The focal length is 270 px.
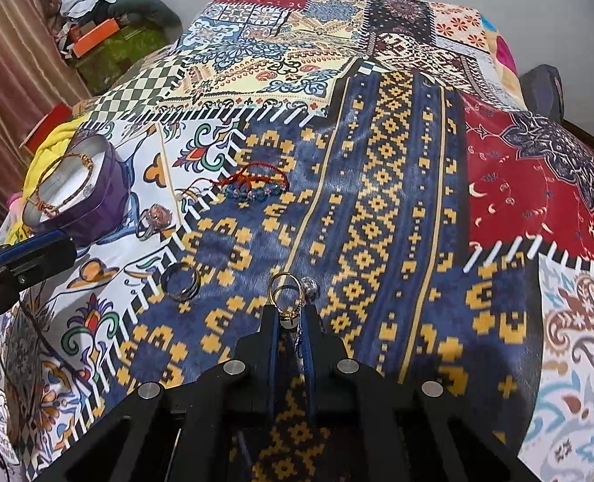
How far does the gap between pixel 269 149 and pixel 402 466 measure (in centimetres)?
17.3

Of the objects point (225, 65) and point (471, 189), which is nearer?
point (471, 189)

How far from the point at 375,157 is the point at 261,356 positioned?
0.418 ft

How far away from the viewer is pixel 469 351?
0.073 m

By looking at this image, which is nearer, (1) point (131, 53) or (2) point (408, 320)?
(2) point (408, 320)

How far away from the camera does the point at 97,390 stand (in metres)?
0.095

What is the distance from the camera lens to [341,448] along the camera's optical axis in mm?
82

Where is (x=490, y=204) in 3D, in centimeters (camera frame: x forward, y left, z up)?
(11.2, -9.9, 1.9)

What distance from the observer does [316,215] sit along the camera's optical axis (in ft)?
0.486

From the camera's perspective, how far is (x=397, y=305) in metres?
0.109

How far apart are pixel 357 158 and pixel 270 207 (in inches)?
2.35

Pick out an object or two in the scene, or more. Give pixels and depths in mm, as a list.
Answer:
- quilt [381, 202]: 147 mm

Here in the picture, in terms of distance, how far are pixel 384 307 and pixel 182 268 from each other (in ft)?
0.339

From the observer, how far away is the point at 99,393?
93 mm

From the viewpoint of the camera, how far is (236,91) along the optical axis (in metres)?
0.184

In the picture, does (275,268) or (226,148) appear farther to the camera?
(226,148)

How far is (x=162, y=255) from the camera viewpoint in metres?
0.142

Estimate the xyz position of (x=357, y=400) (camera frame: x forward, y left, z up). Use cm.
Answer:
(6.3, -1.7, -4.3)
